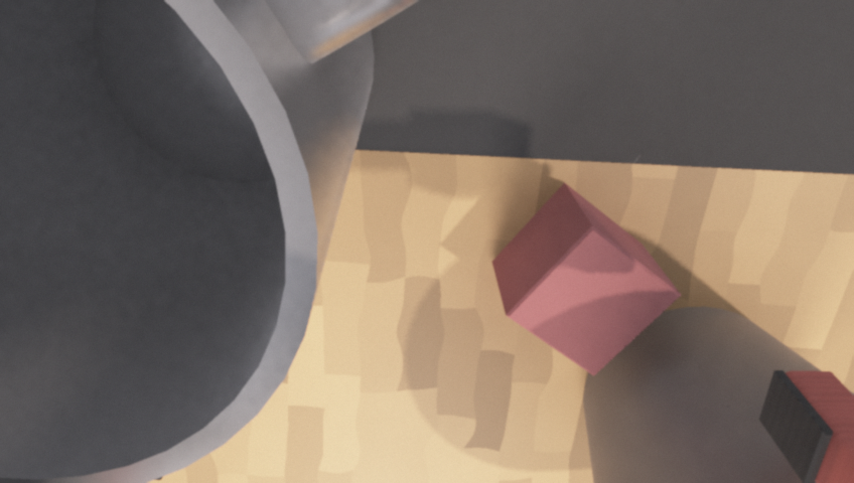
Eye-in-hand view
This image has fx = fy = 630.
### How far off is the mug located at (164, 218) from the fingertips in each gripper direction? Give it in centimetres. Digits only. Use signs: + is right and up and forward.
-6, +2, +4

### how far from the block are the gripper tips right now
Give it in centimetres. Digits only.
5

### in gripper frame, up/down to the spot at (683, 153)? Give it in centimetres. Digits only. Count up as positive.
+2

### How far is the spot at (675, 84) from the end effector fingertips? Give it in centimetres. Digits only.
10

### Horizontal alignment with the spot at (683, 153) requires moving which way, left or right?
right

### How far ahead along the tool axis is the spot at (683, 153) from the TCP? Give it in centimetres. Digits only.
7

### How far is the spot at (172, 244) from me, looking through this camera? Give it in centimetres. Digits only.
13

